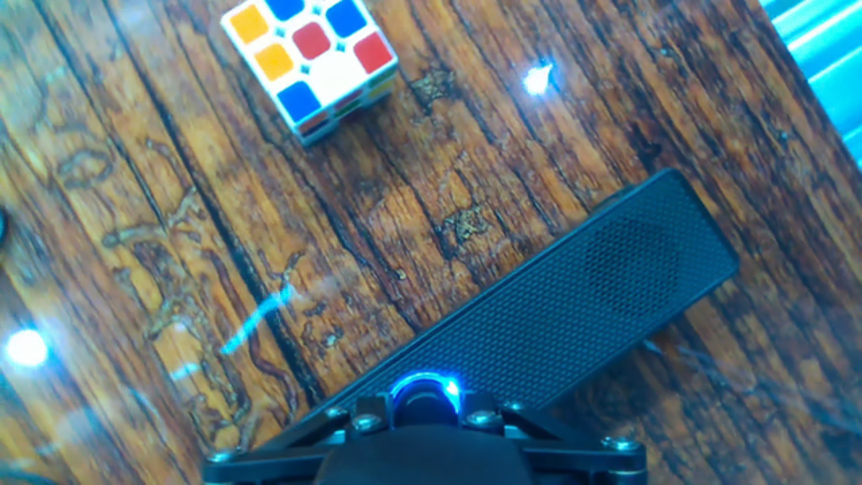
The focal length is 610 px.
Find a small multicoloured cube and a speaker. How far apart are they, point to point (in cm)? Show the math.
Small multicoloured cube: pixel (313, 45), depth ≈ 26.6 cm
Speaker: pixel (594, 295), depth ≈ 27.6 cm
Offset in the image plane ≈ 16.7 cm
Depth offset = 27.6 - 26.6 = 1.0 cm
Distance = √(offset in the image plane² + depth offset²) = √(16.7² + 1.0²) = 16.7 cm
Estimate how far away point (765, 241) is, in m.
0.349
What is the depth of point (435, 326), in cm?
27.5
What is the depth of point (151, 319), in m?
0.313
